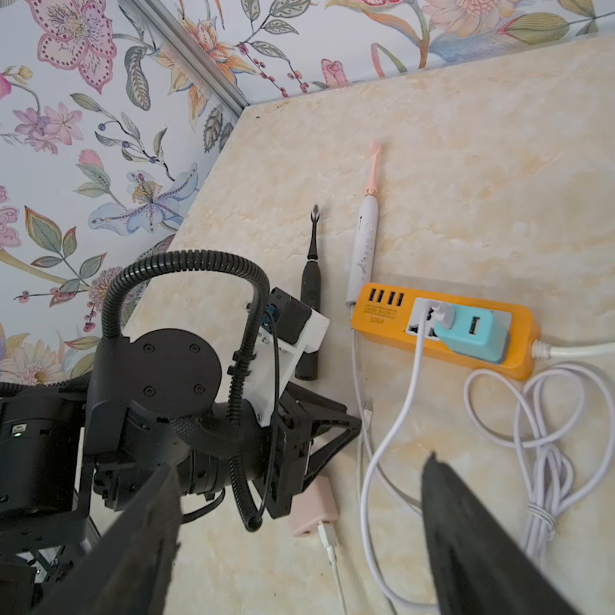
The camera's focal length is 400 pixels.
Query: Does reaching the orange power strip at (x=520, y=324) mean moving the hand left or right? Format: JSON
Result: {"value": "right"}
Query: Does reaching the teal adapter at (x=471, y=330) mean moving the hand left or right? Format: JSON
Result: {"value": "right"}
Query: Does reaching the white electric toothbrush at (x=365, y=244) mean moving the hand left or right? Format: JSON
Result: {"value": "right"}
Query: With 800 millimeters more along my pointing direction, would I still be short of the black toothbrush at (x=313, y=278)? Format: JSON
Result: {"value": false}
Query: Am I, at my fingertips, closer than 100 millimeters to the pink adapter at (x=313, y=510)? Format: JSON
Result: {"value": false}
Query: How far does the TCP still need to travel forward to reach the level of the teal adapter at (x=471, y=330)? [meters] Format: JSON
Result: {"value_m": 0.17}
